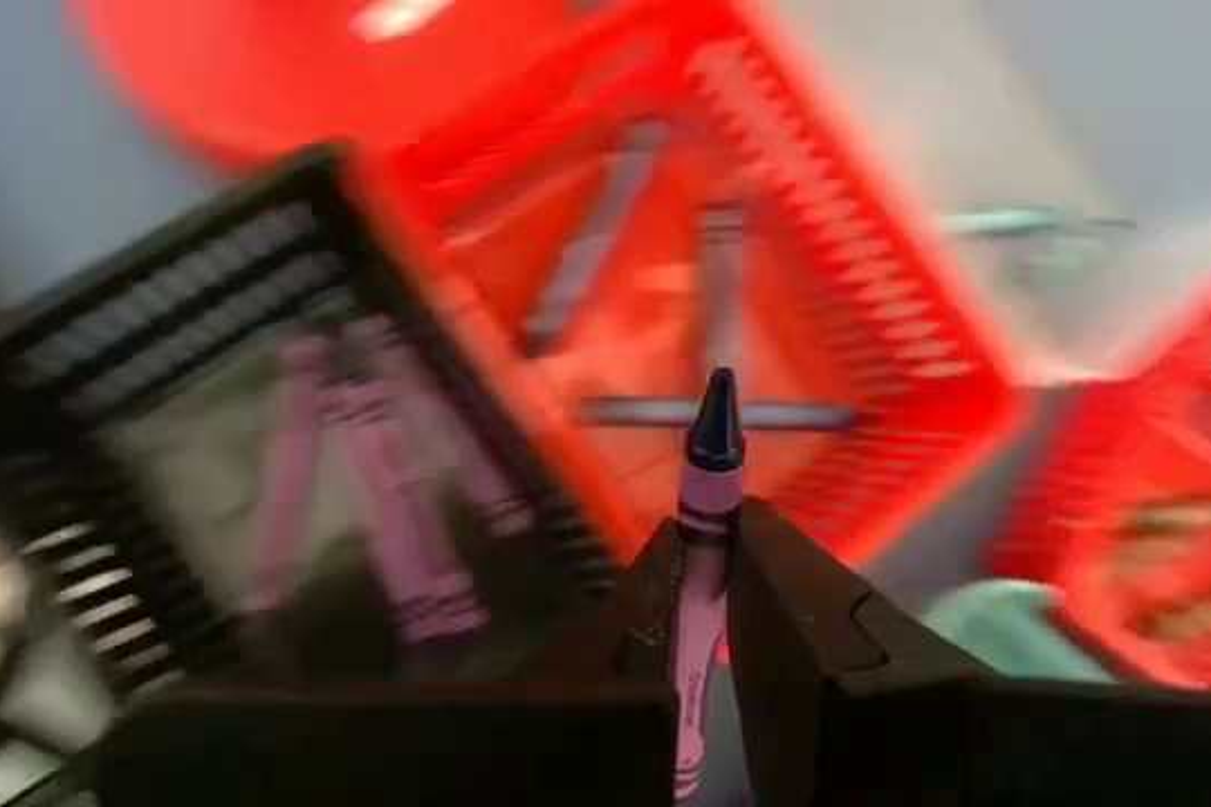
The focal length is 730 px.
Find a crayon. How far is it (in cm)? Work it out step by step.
Pixel: (590, 245)
Endpoints: (532, 355), (655, 121)
Apparent size = √((655 - 532)² + (355 - 121)²) = 264 px
Real size ≈ 8.8 cm
Depth = focal length × real size / apparent size = 730 × 8.8 / 264 = 24.3 cm
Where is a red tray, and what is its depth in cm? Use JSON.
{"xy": [1198, 429], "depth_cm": 25.1}
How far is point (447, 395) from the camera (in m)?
0.218
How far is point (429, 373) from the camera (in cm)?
21.8
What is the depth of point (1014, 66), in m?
0.269
